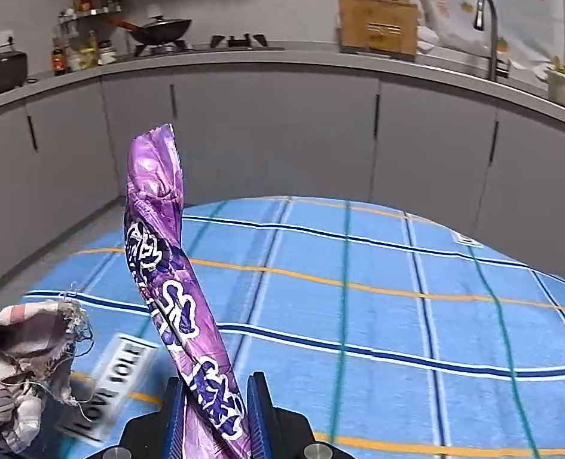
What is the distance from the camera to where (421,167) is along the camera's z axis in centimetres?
127.4

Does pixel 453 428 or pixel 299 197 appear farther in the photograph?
pixel 299 197

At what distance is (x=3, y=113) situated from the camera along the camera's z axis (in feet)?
3.496

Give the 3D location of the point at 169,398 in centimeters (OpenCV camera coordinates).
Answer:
(-3.2, 4.9, 9.5)

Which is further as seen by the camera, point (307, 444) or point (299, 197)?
point (299, 197)

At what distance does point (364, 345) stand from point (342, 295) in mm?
61

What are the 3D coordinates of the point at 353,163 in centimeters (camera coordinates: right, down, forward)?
(26.9, -25.2, 136.5)

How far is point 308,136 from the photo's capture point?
54.14 inches

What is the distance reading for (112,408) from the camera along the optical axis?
205mm

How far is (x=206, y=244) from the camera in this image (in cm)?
38.3

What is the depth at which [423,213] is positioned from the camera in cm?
134.6

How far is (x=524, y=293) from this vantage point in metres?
0.324

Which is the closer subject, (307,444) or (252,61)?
(307,444)

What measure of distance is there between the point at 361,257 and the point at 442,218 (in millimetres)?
1087

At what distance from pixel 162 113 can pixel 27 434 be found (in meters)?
1.586

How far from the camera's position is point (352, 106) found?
1263 mm

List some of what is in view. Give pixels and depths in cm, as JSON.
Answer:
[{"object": "long twisted purple snack wrapper", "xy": [174, 283], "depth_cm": 12.2}]
